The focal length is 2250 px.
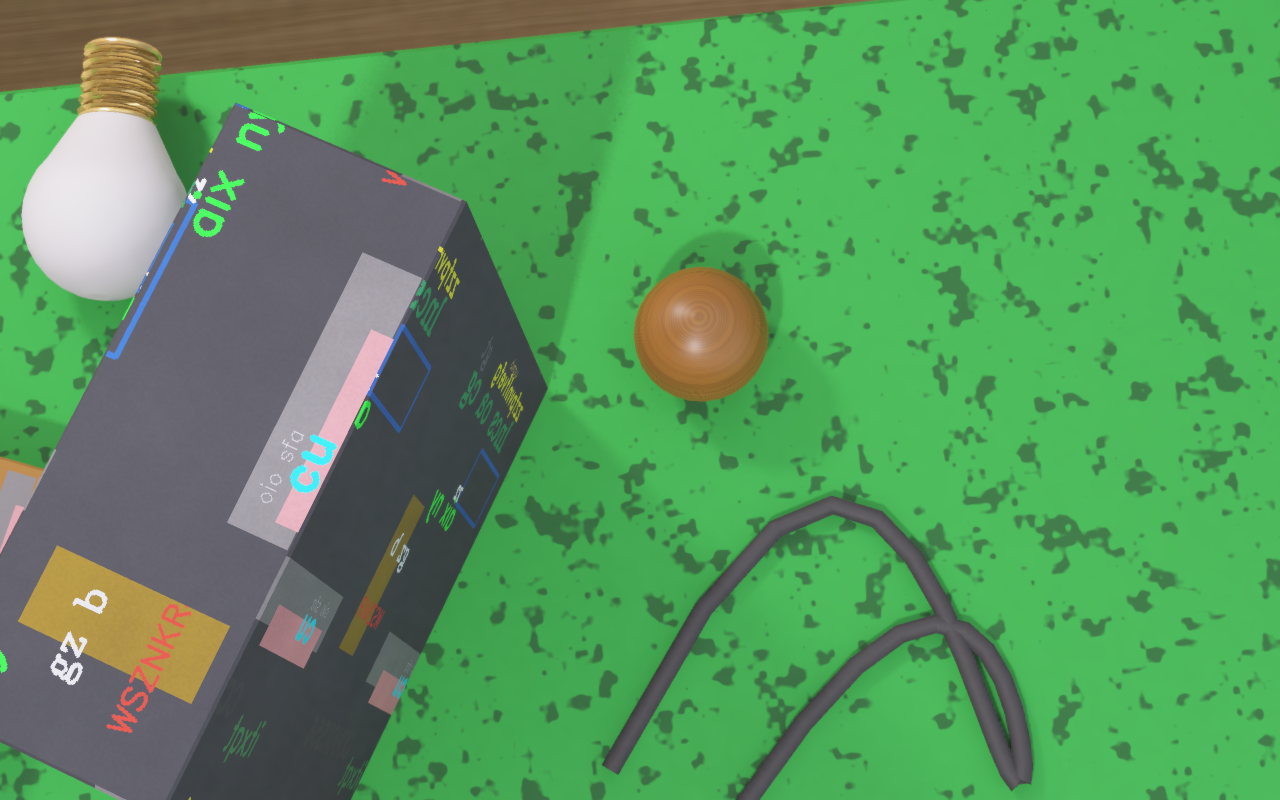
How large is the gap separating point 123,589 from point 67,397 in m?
0.233

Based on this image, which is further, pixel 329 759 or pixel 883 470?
pixel 883 470

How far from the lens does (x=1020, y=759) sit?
2.272ft

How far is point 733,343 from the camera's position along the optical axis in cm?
69.4

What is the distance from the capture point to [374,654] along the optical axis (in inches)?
25.71

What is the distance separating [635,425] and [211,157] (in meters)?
0.219

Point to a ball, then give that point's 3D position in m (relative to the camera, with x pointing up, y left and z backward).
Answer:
(701, 334), at (0.020, -0.019, -0.692)

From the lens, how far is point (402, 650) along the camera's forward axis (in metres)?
0.688

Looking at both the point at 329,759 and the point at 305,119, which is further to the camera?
the point at 305,119

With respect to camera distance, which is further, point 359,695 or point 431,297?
point 359,695

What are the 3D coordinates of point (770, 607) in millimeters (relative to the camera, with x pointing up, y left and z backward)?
(-66, -41, -714)

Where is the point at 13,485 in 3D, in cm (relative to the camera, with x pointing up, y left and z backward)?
(-2.7, 19.7, -70.6)

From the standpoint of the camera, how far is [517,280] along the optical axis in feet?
2.439

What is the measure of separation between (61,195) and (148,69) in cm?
5.7

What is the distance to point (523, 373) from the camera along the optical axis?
688 mm

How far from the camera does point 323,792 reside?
2.182 ft

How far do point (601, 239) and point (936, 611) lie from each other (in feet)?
0.540

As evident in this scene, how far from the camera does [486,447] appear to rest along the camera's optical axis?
0.681 meters
